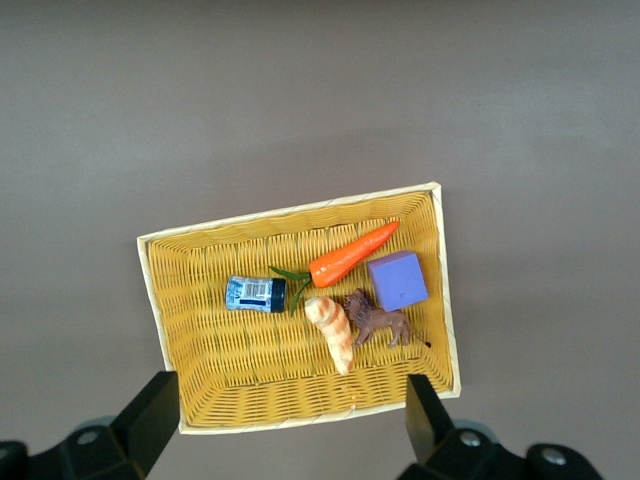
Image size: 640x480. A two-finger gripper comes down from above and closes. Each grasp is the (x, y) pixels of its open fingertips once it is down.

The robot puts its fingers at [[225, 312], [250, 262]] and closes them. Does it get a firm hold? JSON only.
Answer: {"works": true}

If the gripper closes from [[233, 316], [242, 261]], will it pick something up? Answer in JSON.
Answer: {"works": true}

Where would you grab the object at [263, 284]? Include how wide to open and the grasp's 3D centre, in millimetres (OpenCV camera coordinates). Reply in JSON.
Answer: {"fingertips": [[256, 312], [259, 268]], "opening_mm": 63, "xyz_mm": [-90, 69, 540]}

